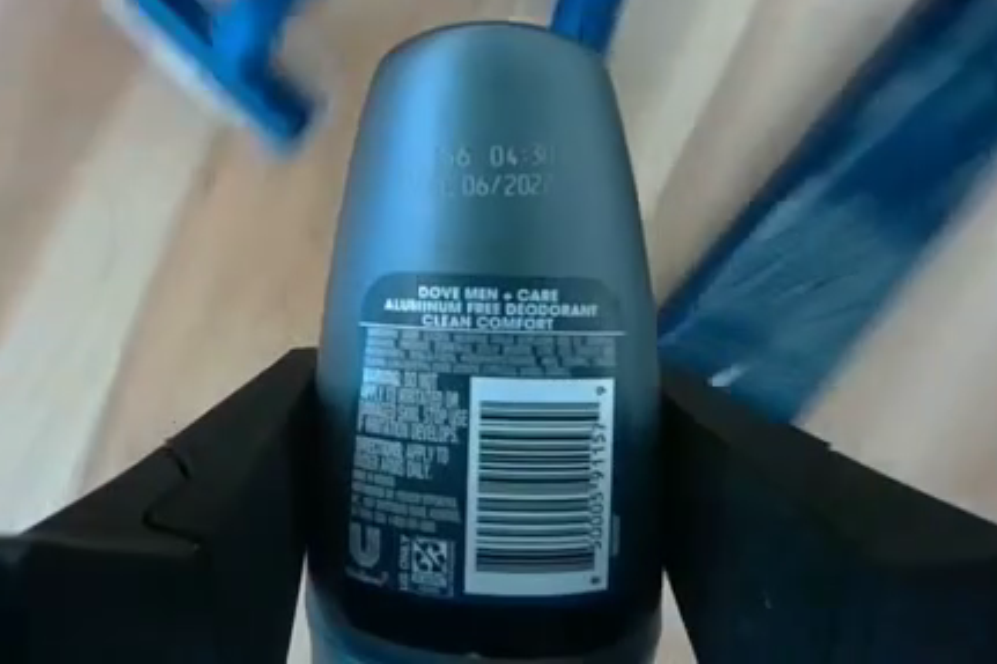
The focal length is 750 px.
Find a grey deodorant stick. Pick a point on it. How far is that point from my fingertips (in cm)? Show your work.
Where the fingertips would meet: at (473, 389), depth: about 11.0 cm
Grey deodorant stick: at (493, 332), depth: about 8.2 cm
Ahead = object depth - fingertip depth = 8.2 - 11.0 = -2.8 cm
Right of the fingertips: about 0.0 cm
Down from the fingertips: about -1.1 cm
Distance = sqrt(ahead^2 + right^2 + down^2) = sqrt((-2.8)^2 + 0.0^2 + (-1.1)^2) = 3.0 cm
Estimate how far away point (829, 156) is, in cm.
18.7
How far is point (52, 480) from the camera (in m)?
0.18
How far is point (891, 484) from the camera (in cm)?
6.7
